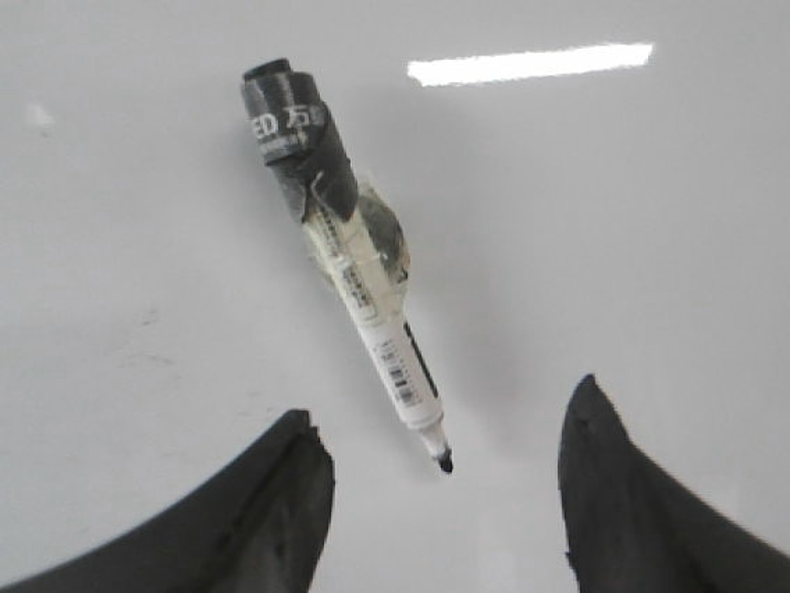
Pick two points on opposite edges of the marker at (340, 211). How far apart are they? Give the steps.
Actual span ~ 11.6 cm
Edges: (265, 64), (441, 407)
Span in the image = sqrt((441 - 265)**2 + (407 - 64)**2) = 386 px
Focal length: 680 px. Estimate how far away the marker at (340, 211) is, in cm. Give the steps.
Depth = focal length * actual span / span in the image = 680 * 11.6 / 386 = 20.4 cm
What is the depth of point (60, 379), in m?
0.225
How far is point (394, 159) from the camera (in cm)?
21.2
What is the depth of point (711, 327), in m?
0.240
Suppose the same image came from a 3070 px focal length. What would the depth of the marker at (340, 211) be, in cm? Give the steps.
Depth = focal length * actual span / span in the image = 3070 * 11.6 / 386 = 92.3 cm
